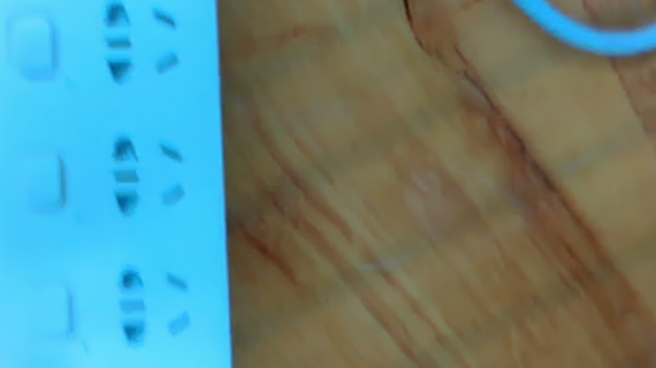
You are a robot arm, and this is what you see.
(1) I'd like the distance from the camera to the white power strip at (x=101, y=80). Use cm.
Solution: 25.6 cm
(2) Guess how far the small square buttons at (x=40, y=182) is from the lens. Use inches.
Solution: 10.1 in
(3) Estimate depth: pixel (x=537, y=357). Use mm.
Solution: 319 mm
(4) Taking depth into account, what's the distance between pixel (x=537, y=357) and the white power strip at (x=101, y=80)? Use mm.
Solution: 184 mm
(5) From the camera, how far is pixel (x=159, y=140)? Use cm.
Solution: 26.1 cm
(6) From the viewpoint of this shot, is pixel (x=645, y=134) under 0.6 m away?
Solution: Yes
